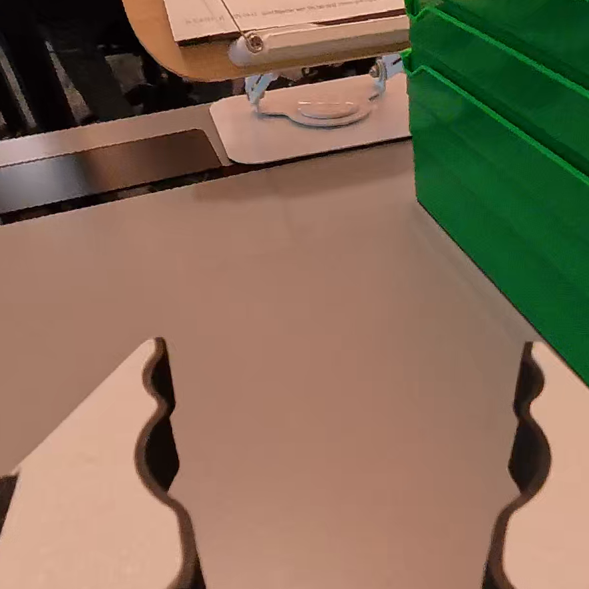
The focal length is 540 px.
farther of point (210, 198) and point (494, 480):
Point (210, 198)
true distance point (210, 198) to point (27, 169):
19.4 centimeters
Distance (point (366, 532), point (366, 114)):
44.2 centimeters
point (32, 525) depth value:
7.8 centimeters
distance from camera to point (366, 532):
21.8 centimeters
depth at point (27, 169):
55.3 centimeters
point (32, 525) → point (130, 179) length:
46.5 centimeters
